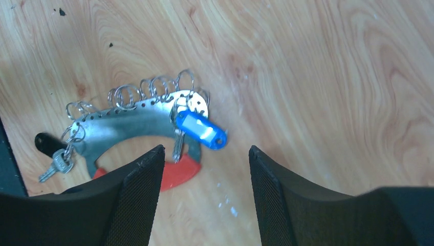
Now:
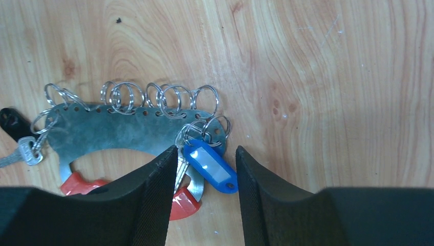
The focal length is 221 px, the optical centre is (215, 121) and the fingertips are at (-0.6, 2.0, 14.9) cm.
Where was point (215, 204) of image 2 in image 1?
[212, 162]
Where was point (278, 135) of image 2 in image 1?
[245, 92]
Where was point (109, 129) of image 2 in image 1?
[119, 126]
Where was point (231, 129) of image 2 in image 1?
[209, 98]
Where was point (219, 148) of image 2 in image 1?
[204, 114]
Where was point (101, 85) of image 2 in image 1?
[107, 94]
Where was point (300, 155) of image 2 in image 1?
[266, 102]
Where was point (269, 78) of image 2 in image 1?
[227, 53]
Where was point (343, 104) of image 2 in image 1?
[286, 55]
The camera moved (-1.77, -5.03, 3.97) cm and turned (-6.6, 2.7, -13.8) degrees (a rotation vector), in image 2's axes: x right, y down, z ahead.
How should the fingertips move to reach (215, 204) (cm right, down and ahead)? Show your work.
In image 1: (212, 162)
Lens distortion: small
With the camera's turn undone = (212, 162) rotated by (6.6, -2.7, 13.8) degrees = (195, 133)
Disparity in y = 133 - 204 = -71 px
Pixels from centre = 133 - 121 = 12 px
Depth = (focal length * move down - pixels from centre * move ahead) / disparity = (221 * (-5.03) - 12 * 3.97) / (-71) = (-1111.63 - 47.64) / (-71) = -1159.27 / (-71) = 16.3 cm
Right of the camera = (x - centre x) * depth / focal length = (215 - 215) * 16.3 / 221 = 0.0 cm
Down from the camera = (y - centre y) * depth / focal length = (204 - 121) * 16.3 / 221 = 6.1 cm
From the fingertips = (right, down, depth) - fingertips = (0.0, 6.1, 16.3) - (-0.6, 2.0, 14.9) = (0.6, 4.1, 1.4) cm
Between the fingers? no
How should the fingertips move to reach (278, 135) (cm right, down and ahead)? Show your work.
In image 1: (245, 92)
Lens distortion: small
With the camera's turn undone = (245, 92) rotated by (6.6, -2.7, 13.8) degrees = (244, 73)
Disparity in y = 73 - 135 = -62 px
Pixels from centre = 73 - 121 = -48 px
Depth = (focal length * move down - pixels from centre * move ahead) / disparity = (221 * (-5.03) - (-48) * 3.97) / (-62) = (-1111.63 - (-190.56)) / (-62) = -921.07 / (-62) = 14.9 cm
Right of the camera = (x - centre x) * depth / focal length = (278 - 215) * 14.9 / 221 = 4.2 cm
Down from the camera = (y - centre y) * depth / focal length = (135 - 121) * 14.9 / 221 = 0.9 cm
From the fingertips = (right, down, depth) - fingertips = (4.2, 0.9, 14.9) - (-0.6, 2.0, 14.9) = (4.8, -1.1, 0.0) cm
Between the fingers? maybe
